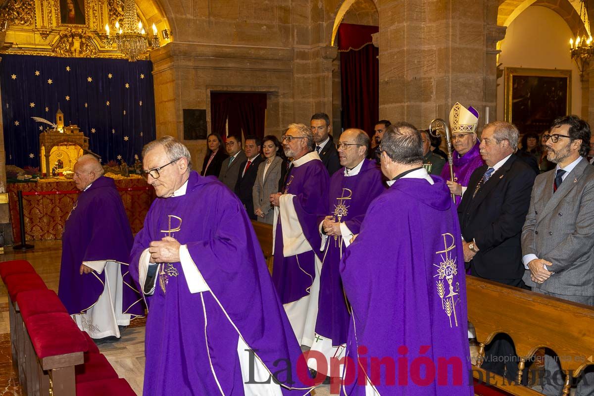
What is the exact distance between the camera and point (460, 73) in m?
7.91

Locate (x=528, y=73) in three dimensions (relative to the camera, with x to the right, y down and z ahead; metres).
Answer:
(5.61, -3.02, 13.98)

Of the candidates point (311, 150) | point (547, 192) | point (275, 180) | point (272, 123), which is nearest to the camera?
point (547, 192)

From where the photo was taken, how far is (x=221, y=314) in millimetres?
3016

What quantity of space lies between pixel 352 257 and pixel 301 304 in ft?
8.31

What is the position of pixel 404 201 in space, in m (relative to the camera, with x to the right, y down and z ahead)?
(0.49, 0.01, 2.66)

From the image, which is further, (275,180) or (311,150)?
(275,180)

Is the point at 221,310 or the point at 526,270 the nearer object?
the point at 221,310

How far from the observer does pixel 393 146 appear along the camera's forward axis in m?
2.73

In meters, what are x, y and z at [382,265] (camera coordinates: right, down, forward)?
(0.40, 0.31, 2.67)

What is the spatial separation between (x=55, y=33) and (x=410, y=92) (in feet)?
29.6

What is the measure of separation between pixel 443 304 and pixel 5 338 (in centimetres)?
449

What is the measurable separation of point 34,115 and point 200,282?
11.5 meters

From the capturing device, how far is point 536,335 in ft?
10.4

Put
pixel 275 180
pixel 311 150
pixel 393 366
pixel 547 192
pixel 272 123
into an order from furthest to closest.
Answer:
pixel 272 123, pixel 275 180, pixel 311 150, pixel 547 192, pixel 393 366

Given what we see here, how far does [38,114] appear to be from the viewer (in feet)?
42.5

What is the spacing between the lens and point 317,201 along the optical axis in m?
4.97

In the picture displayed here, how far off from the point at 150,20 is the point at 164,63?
91cm

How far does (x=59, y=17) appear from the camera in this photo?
1315 cm

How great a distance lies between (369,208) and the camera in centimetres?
276

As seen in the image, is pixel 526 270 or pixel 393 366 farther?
pixel 526 270

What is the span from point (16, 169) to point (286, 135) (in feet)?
30.6

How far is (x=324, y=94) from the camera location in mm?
12031
